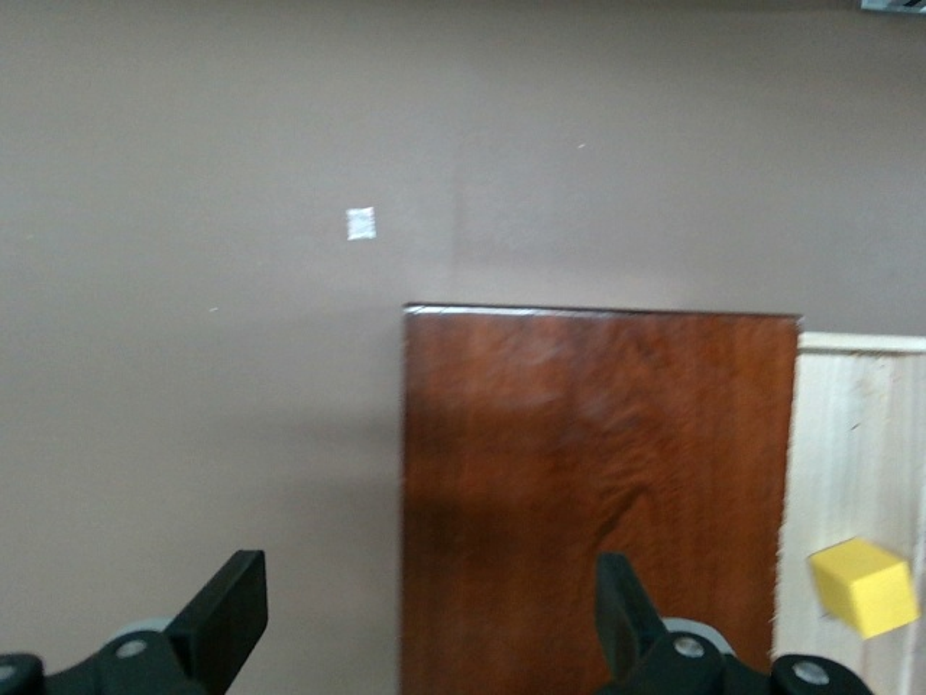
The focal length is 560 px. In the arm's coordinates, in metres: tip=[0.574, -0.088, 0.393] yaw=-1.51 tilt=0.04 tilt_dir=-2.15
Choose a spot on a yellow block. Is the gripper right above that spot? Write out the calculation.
Yellow block: pixel (863, 579)
Going straight down, the gripper lands at: (440, 418)
Gap right in the picture ~ 0.328 m
Gap up in the picture ~ -0.153 m
Picture right, in the arm's axes = (cos(yaw), sin(yaw)) = (cos(-1.51), sin(-1.51)) = (0.061, -0.998)
Picture up, in the arm's axes = (-sin(yaw), cos(yaw)) = (0.998, 0.061)
Move = gap right * picture right + gap up * picture up = 0.328 * (0.061, -0.998) + (-0.153) * (0.998, 0.061) = (-0.133, -0.337) m
New position = tip + move = (0.574, -0.088) + (-0.133, -0.337) = (0.441, -0.425) m
Length of the move = sqrt((-0.133)**2 + (-0.337)**2) = 0.362 m
Lined up (within 0.02 m)? 0.362 >= 0.02, so no
